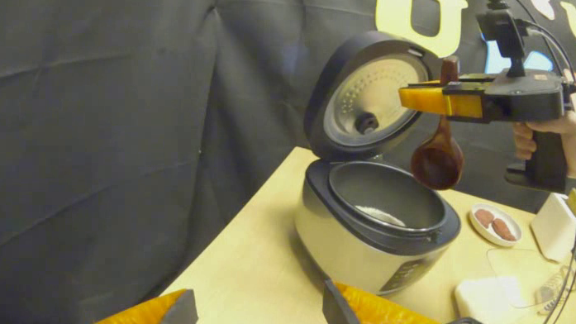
[request] If you stretched a string from the spot at pixel (59, 92) straight to the open rice cooker at (373, 226), how long would it be? A rough figure will do.
[reply] 26 in
[request] At which pixel can you see the counter, and how far away, in inches?
[reply] (258, 307), 14 in
[request] Which has the larger depth value, the spot at pixel (194, 197) or the spot at pixel (383, 24)?
[reply] the spot at pixel (194, 197)
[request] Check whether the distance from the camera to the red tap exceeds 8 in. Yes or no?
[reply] no red tap in this image
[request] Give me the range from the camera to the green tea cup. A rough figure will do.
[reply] green tea cup not found
